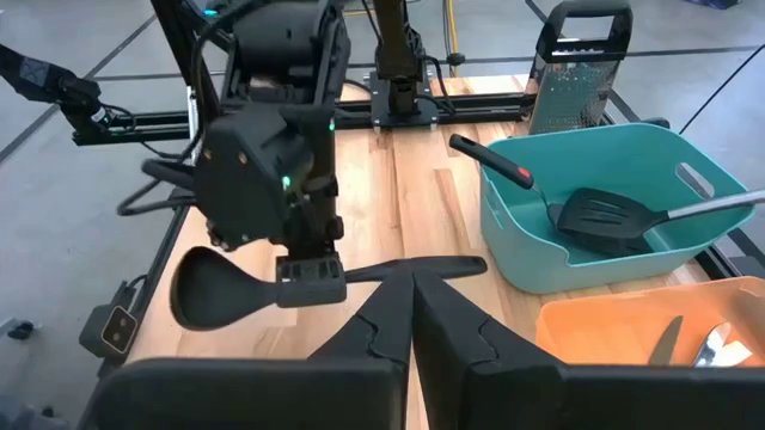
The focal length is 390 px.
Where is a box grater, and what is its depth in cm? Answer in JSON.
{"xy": [575, 66], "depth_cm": 55.1}
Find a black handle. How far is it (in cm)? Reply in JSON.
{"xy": [471, 148], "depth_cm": 46.2}
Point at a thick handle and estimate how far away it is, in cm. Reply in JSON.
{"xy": [745, 198], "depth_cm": 41.1}
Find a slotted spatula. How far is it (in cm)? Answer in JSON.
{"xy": [601, 214], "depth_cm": 50.6}
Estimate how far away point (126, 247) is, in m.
1.718
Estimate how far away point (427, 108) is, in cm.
74.7
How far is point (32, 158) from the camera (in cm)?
222.8
